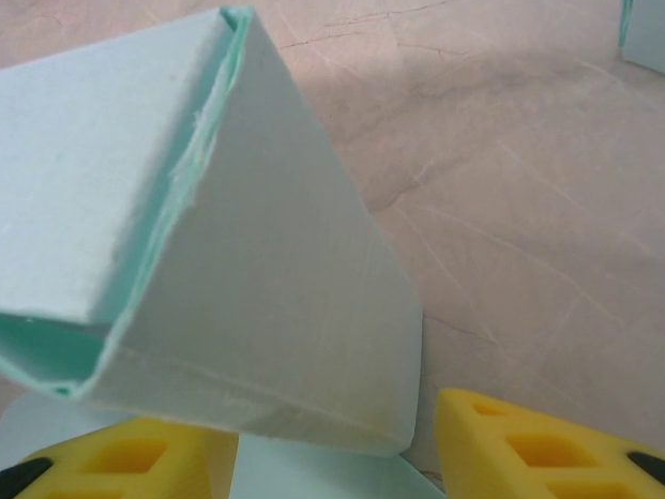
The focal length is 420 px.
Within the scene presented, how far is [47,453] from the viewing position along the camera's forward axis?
2.54 inches

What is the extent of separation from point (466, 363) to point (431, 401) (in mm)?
15

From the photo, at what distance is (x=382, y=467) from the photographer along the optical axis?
0.392 feet

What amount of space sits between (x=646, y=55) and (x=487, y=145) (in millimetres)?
46

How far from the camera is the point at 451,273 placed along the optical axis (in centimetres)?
12.8

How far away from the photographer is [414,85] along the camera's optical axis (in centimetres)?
15.4

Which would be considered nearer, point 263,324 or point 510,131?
point 263,324

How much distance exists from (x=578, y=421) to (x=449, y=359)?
3.4 centimetres

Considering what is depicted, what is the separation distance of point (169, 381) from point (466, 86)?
13.7 centimetres

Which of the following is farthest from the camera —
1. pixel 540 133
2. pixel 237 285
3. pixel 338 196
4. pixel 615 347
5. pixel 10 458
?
pixel 10 458

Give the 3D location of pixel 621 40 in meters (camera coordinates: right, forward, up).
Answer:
(0.083, 0.121, 0.060)

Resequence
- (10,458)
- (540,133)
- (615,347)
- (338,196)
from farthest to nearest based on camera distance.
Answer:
(10,458) > (540,133) > (615,347) > (338,196)

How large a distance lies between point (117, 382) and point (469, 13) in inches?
6.50

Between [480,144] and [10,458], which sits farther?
[10,458]

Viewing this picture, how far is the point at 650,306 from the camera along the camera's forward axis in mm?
104

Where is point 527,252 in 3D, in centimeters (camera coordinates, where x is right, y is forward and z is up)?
(5.6, 12.0, -0.1)

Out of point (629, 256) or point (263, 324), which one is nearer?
point (263, 324)

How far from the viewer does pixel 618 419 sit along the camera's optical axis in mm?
100

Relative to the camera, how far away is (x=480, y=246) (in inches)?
4.98

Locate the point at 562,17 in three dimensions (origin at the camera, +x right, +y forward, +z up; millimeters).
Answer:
(74, 136, 75)

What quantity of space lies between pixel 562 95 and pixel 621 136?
21 millimetres

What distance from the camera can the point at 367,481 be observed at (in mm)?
120

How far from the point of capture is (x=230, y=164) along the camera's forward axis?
48mm
